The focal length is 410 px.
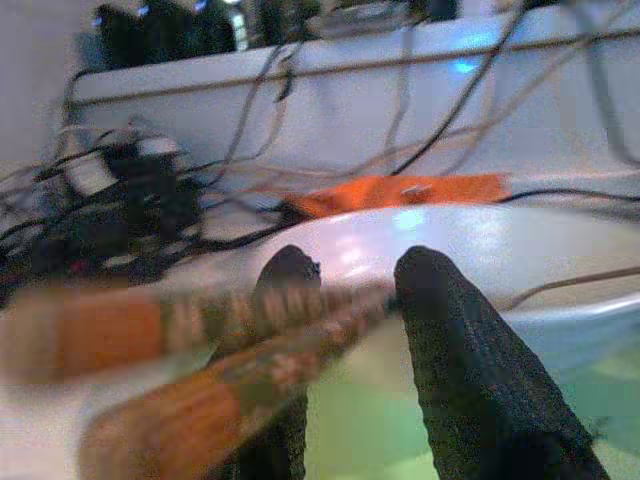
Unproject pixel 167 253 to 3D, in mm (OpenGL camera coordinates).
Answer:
(-171, -12, -439)

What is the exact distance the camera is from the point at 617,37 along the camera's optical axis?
46.1cm

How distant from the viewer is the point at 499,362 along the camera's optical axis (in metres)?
0.062

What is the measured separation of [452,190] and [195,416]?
16.14 inches

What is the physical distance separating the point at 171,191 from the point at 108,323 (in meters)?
0.523

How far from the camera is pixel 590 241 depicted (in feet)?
0.603

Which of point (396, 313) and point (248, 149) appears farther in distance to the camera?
point (248, 149)

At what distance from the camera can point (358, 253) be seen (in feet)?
0.767

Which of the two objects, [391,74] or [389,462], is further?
[391,74]

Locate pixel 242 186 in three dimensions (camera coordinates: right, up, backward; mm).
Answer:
(-125, 85, -613)

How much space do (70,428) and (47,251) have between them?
0.229 meters

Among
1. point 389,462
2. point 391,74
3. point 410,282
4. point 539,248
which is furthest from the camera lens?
point 391,74

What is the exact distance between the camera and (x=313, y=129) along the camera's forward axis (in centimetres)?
57.2

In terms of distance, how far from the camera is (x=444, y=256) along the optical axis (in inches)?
3.60

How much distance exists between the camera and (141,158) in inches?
21.38

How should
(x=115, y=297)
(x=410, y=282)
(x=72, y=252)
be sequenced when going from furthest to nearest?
(x=72, y=252) > (x=410, y=282) > (x=115, y=297)

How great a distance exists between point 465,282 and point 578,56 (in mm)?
530

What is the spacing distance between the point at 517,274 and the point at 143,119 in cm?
61.8

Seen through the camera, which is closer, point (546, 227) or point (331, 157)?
point (546, 227)

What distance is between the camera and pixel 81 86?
629 millimetres

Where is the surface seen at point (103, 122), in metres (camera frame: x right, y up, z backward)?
(-0.364, 0.198, -0.658)

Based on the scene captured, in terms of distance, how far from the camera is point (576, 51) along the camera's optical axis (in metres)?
0.471

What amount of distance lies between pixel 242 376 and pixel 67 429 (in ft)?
0.587
